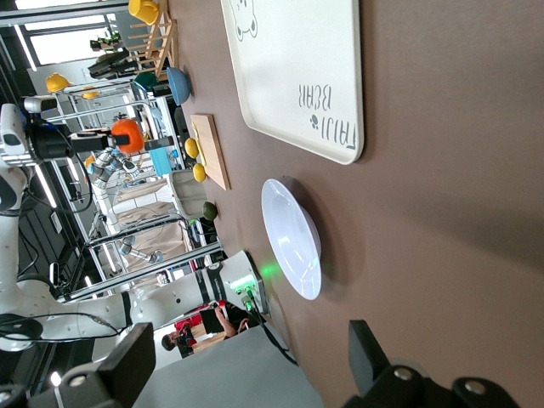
How far off is the plate at (291,239) from pixel (489,278), in cm? Answer in JSON.
Answer: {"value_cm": 39.5}
What's the distance between pixel (447,207) and pixel (325,15), in cm? Answer in JSON.
Answer: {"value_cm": 23.1}
Estimate how far from the lens the plate at (291,239) is. Answer in cm. Answer in JSON.
Answer: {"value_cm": 62.8}
Pixel (175,303) from pixel (484,234), distance, in cm? Answer in JSON.
Answer: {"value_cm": 90.6}
does pixel (175,303) sit closer to the lens than pixel (505,345) does
Answer in JSON.
Answer: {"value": false}
